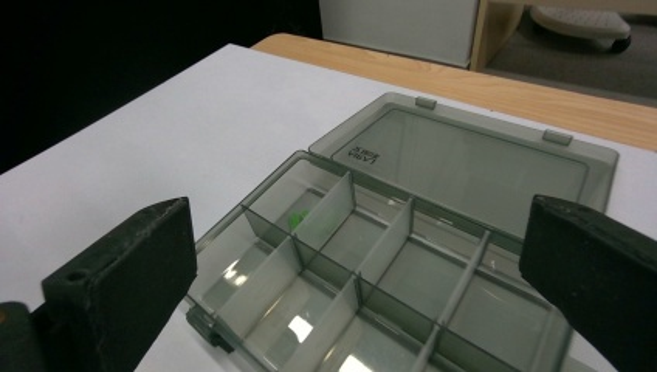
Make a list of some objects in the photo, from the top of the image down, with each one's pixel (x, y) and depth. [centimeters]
1. white cabinet: [431, 30]; 131.8 cm
2. small green object: [295, 219]; 26.4 cm
3. clear plastic compartment box: [394, 242]; 21.6 cm

